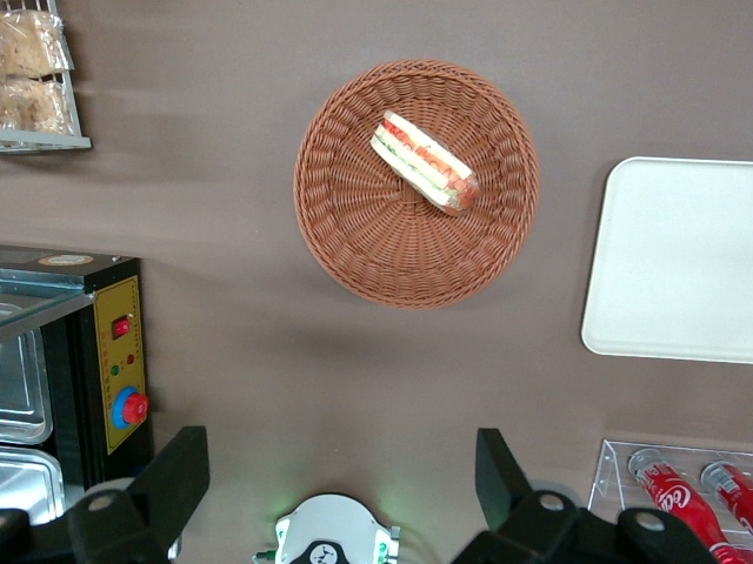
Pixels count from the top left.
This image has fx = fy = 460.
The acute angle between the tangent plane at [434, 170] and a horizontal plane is 40°.
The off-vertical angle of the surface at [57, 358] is 83°.
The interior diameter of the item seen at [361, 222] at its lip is 28 cm.
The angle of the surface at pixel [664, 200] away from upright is 90°.
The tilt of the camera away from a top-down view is 15°.
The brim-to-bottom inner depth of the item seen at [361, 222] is 5 cm.
